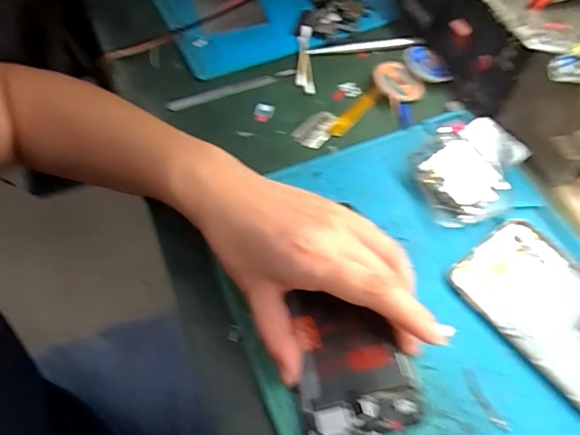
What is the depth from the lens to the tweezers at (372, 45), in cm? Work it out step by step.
Edge pixels: (307, 52), (422, 40)
Actual span parallel to the image plane ≈ 11.1 cm
Span in the image = sqrt((422 - 307)^2 + (52 - 40)^2) = 116 px
Focal length ≈ 480 px
Distance from the camera = focal length * actual span / span in the image = 480 * 11.1 / 116 = 45.9 cm
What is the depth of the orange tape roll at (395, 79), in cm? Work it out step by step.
Edge pixels: (379, 63), (417, 100)
Actual span parallel to the image plane ≈ 4.8 cm
Span in the image = sqrt((417 - 379)^2 + (100 - 63)^2) = 53 px
Distance from the camera = focal length * actual span / span in the image = 480 * 4.8 / 53 = 43.5 cm
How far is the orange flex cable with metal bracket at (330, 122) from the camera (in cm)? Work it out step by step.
Edge pixels: (294, 140), (381, 94)
Actual span parallel to the image plane ≈ 8.5 cm
Span in the image = sqrt((381 - 294)^2 + (140 - 94)^2) = 98 px
Distance from the camera = focal length * actual span / span in the image = 480 * 8.5 / 98 = 41.6 cm
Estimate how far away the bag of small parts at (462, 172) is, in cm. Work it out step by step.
Edge pixels: (419, 189), (529, 150)
Actual span parallel to the image plane ≈ 8.8 cm
Span in the image = sqrt((529 - 419)^2 + (189 - 150)^2) = 117 px
Distance from the camera = focal length * actual span / span in the image = 480 * 8.8 / 117 = 36.1 cm
